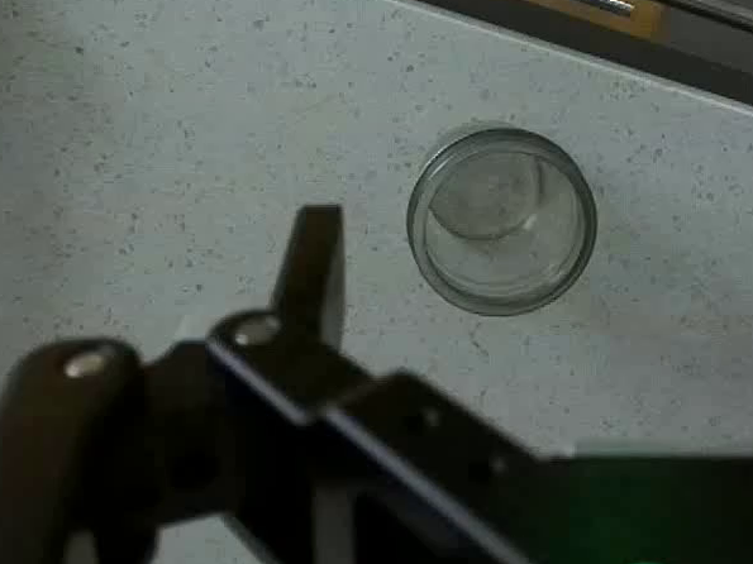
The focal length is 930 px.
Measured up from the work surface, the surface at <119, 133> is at 0 inches.
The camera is 18 inches above the work surface.
